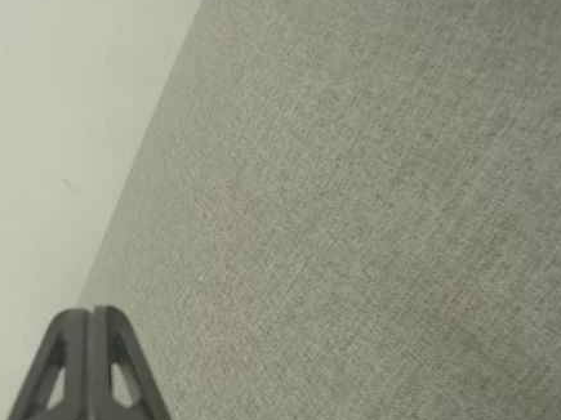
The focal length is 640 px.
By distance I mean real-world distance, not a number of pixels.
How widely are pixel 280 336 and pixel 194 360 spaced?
2.42 inches

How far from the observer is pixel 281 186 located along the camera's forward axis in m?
0.273

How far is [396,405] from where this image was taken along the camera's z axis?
0.190 metres

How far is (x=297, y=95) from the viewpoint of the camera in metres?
0.283

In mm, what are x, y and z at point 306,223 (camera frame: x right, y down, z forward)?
(9, 5, 253)

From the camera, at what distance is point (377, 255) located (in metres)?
0.216

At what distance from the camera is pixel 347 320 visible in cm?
21.7

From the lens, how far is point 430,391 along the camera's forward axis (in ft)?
0.600

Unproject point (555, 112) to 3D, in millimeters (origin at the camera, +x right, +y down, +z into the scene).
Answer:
(66, -23, 184)

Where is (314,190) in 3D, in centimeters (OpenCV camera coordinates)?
(1.2, -0.7, 25.5)

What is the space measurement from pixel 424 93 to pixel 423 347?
3.26 inches

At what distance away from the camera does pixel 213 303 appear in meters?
0.287

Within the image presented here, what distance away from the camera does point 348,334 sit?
8.44 inches

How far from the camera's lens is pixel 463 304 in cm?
18.4
